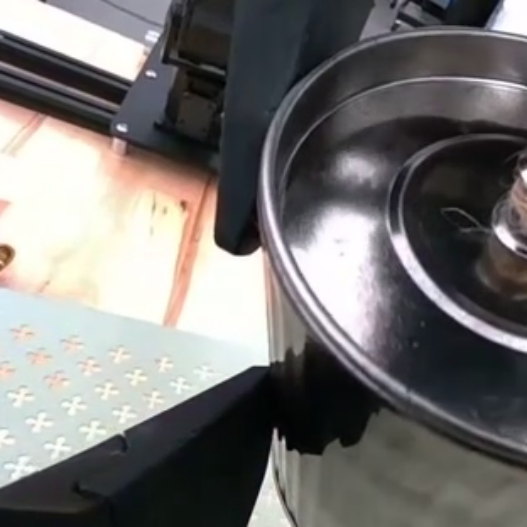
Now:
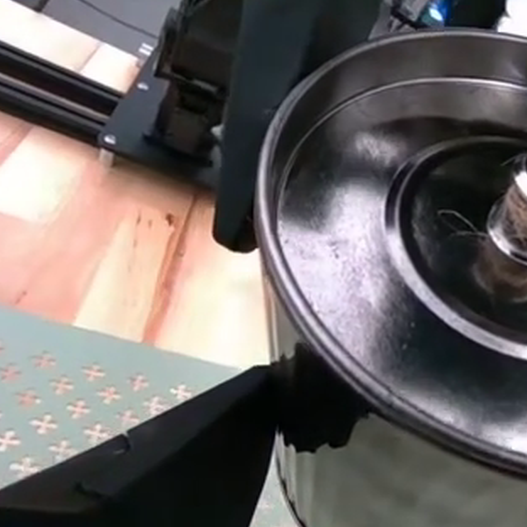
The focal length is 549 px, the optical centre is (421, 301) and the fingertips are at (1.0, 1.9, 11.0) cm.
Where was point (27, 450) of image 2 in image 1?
[60, 430]
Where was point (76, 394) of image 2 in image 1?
[104, 376]
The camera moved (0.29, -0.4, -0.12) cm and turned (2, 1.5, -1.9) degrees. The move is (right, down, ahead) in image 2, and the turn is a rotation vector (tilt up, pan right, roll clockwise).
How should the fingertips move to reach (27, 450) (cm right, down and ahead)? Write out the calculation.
Same point in image 1: (60, 430)
Lens distortion: small
Without the rotation = (60, 430) rotated by (-2, -1.5, 1.9) degrees = (31, 440)
Parallax in y = 440 - 450 = -10 px
Pixels from centre = 440 - 301 = 139 px
Depth = (focal length · move down - pixels from centre · move ahead) / parallax = (549 · (-0.4) - 139 · (-0.12)) / (-10) = (-219.6 - (-16.68)) / (-10) = -202.92 / (-10) = 20.3 cm
Right of the camera ≈ -14.8 cm
Down from the camera ≈ 5.6 cm
Offset = (right, down, depth) - fingertips = (-14.8, 5.6, 20.3) - (1.0, 1.9, 11.0) = (-15.8, 3.7, 9.3) cm
If I closed now, would that point be between the fingertips? no
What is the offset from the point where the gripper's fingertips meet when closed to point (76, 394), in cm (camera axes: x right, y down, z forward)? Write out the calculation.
Same point in image 1: (104, 376)
Lens distortion: small
Without the rotation = (104, 376) rotated by (-2, -1.5, 1.9) degrees = (80, 386)
Parallax in y = 386 - 394 = -8 px, too small to triangulate
Depth ≈ 22.8 cm
Right of the camera ≈ -14.5 cm
Down from the camera ≈ 3.9 cm
Offset = (right, down, depth) - fingertips = (-14.5, 3.9, 22.8) - (1.0, 1.9, 11.0) = (-15.5, 2.0, 11.8) cm
If I closed now, would that point be between the fingertips? no
